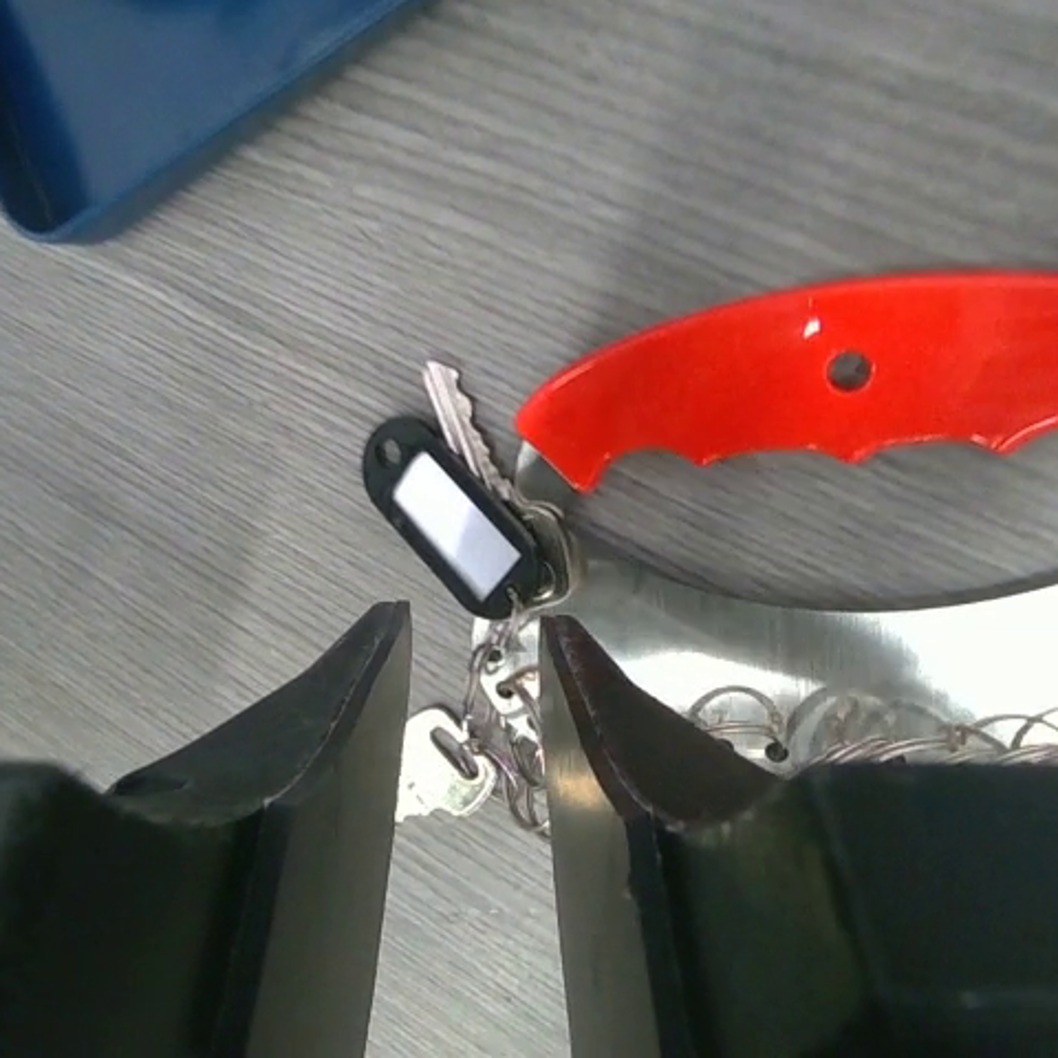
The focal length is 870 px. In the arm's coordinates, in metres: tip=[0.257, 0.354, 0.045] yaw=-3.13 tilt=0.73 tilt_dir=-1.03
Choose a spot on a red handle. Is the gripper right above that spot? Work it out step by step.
Red handle: at (851, 369)
Spot straight below the gripper: (518, 594)
Error right in the picture: about 0.056 m
Error up in the picture: about 0.045 m
Picture right, in the arm's axes = (cos(yaw), sin(yaw)) = (cos(-3.13), sin(-3.13)) = (-1.000, -0.012)
Picture up, in the arm's axes = (-sin(yaw), cos(yaw)) = (0.012, -1.000)
Move = error right * picture right + error up * picture up = 0.056 * (-1.000, -0.012) + 0.045 * (0.012, -1.000) = (-0.055, -0.046) m
Goal = tip + move = (0.257, 0.354) + (-0.055, -0.046) = (0.202, 0.308) m
Length of the move = sqrt((-0.055)^2 + (-0.046)^2) = 0.072 m
Lined up (within 0.02 m)? 0.072 >= 0.02, so no
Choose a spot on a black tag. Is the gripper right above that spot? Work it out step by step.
Black tag: at (479, 549)
Spot straight below the gripper: (518, 594)
Error right in the picture: about -0.008 m
Error up in the picture: about 0.008 m
Picture right, in the arm's axes = (cos(yaw), sin(yaw)) = (cos(-3.13), sin(-3.13)) = (-1.000, -0.012)
Picture up, in the arm's axes = (-sin(yaw), cos(yaw)) = (0.012, -1.000)
Move = error right * picture right + error up * picture up = -0.008 * (-1.000, -0.012) + 0.008 * (0.012, -1.000) = (0.008, -0.008) m
Goal = tip + move = (0.257, 0.354) + (0.008, -0.008) = (0.265, 0.346) m
Length of the move = sqrt(0.008^2 + (-0.008)^2) = 0.011 m
Lined up (within 0.02 m)? 0.011 < 0.02, so yes
